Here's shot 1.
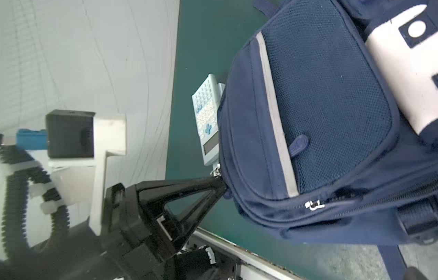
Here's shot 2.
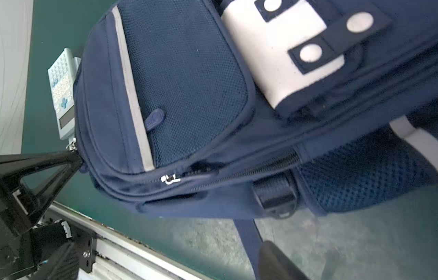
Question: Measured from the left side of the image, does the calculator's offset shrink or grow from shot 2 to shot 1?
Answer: grow

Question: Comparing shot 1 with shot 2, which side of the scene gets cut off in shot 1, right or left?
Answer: right

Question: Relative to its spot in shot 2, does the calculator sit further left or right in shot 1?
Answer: right

